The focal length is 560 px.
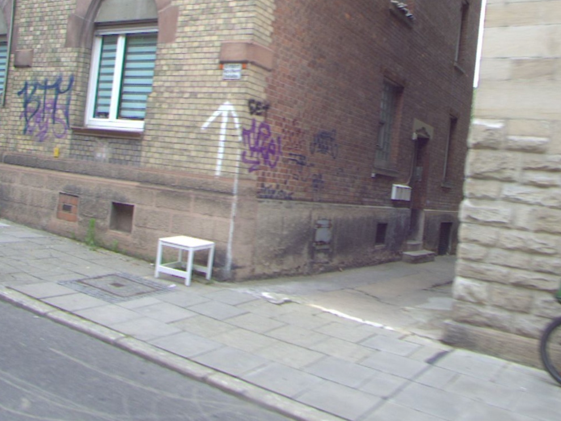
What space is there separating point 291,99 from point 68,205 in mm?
3939

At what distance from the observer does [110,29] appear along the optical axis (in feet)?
29.8

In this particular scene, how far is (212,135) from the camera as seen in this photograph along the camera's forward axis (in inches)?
300

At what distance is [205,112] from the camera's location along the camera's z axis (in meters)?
7.71

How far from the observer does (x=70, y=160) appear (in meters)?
9.21

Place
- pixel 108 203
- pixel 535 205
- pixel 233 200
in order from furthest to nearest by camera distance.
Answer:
pixel 108 203, pixel 233 200, pixel 535 205

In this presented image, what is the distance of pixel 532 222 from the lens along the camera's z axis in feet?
17.5

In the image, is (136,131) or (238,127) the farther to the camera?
(136,131)

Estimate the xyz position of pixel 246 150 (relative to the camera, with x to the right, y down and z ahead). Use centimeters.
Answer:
(-45, -77, 746)

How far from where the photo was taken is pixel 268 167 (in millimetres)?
7922

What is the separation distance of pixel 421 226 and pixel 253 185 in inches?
291

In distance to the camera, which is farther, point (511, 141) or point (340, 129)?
point (340, 129)

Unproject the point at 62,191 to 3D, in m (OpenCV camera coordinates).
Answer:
(-3.52, -0.31, 9.21)

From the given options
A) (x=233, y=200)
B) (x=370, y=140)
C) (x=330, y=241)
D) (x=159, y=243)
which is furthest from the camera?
(x=370, y=140)

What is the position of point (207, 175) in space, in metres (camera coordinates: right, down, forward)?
(-0.98, -0.46, 7.65)

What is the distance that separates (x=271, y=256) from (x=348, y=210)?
2432 millimetres

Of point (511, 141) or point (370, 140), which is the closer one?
point (511, 141)

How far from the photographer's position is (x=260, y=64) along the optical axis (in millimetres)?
7468

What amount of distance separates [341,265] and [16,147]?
6.06 meters

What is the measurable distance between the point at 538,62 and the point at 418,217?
28.8 ft

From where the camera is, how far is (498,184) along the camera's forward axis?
5.52 m

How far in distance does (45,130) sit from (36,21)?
1901 millimetres

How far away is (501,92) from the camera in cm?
551
